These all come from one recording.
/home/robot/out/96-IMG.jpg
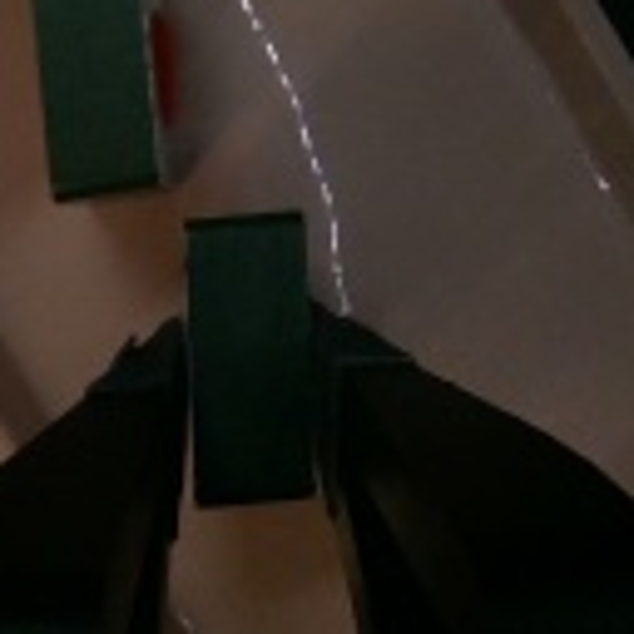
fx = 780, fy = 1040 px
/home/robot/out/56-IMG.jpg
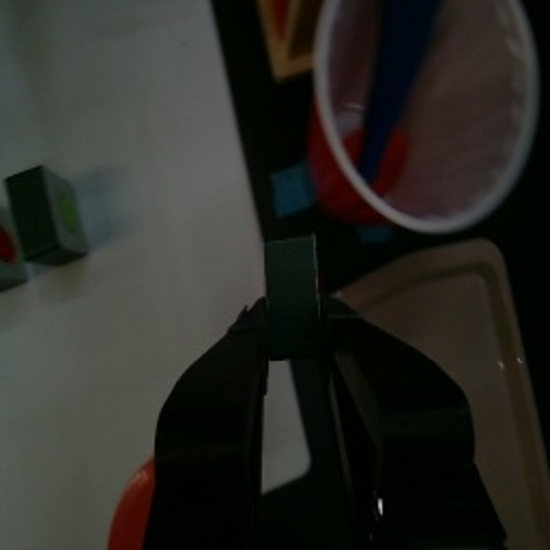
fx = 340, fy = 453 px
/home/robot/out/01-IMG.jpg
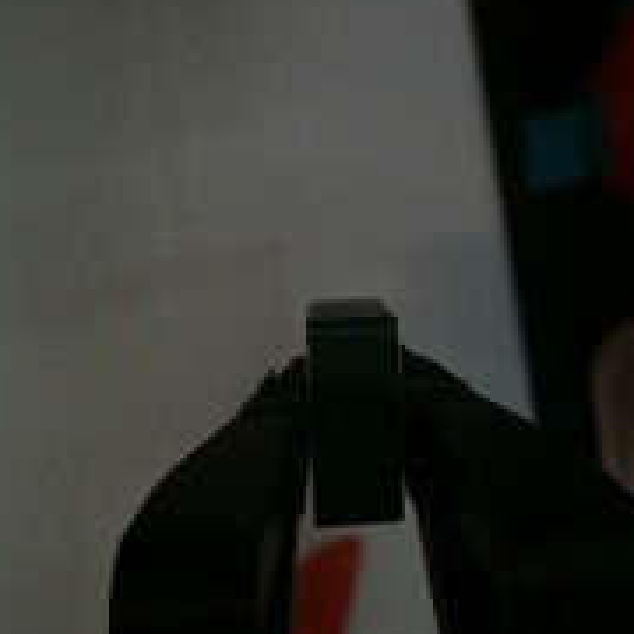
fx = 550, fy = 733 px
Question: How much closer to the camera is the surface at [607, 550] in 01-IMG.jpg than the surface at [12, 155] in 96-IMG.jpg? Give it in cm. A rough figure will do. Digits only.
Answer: 10

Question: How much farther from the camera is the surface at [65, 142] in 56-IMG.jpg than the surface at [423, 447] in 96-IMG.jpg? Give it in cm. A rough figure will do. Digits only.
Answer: 12

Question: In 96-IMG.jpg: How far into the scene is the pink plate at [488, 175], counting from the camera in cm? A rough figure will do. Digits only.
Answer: 18

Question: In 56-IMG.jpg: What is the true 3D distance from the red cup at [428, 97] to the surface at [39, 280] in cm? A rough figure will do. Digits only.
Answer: 25

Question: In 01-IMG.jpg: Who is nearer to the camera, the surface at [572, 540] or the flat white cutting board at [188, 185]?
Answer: surface at [572, 540]

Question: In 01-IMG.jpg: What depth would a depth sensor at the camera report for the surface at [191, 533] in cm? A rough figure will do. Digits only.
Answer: 8

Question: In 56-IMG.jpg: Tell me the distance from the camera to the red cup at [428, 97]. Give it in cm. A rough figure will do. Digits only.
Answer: 17

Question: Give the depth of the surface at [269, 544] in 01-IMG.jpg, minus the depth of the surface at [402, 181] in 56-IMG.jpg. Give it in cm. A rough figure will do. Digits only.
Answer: -10

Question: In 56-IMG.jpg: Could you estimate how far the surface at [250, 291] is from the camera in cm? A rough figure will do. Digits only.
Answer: 23

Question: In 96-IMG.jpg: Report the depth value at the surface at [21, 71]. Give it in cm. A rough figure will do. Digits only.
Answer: 17

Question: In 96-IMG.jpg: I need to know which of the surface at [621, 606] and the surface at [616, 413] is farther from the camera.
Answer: surface at [616, 413]

